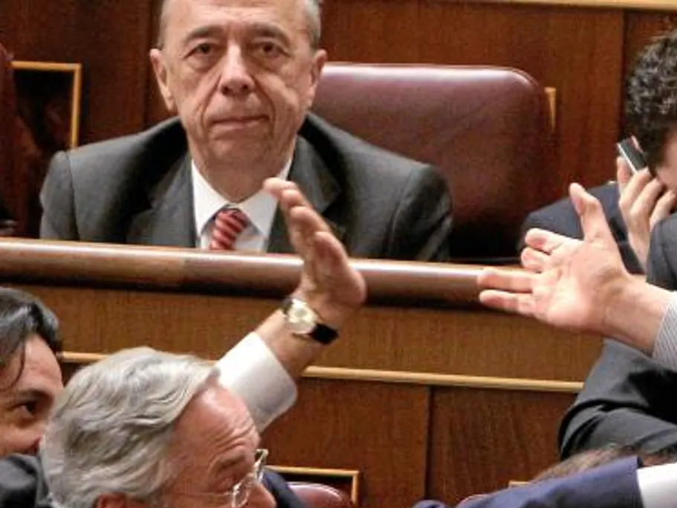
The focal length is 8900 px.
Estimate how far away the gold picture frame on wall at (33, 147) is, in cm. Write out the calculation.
Edges: (37, 61), (37, 234)
Physical size ≈ 19.5 cm
Apparent size = 234 - 61 = 173 px
Depth = focal length · physical size / apparent size = 8900 · 19.5 / 173 = 1003.2 cm
